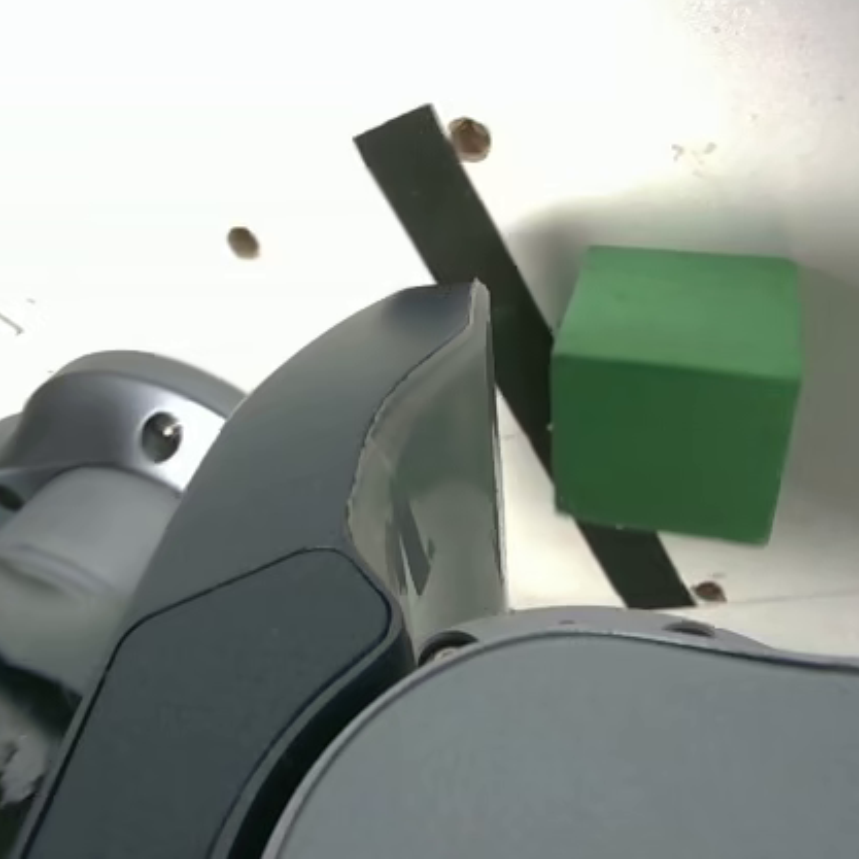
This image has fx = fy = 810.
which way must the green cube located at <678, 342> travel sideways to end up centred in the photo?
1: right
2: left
2
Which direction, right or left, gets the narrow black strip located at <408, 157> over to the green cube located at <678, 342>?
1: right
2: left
1
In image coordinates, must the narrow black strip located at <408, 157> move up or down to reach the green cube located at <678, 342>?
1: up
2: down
2
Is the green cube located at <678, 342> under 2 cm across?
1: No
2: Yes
1
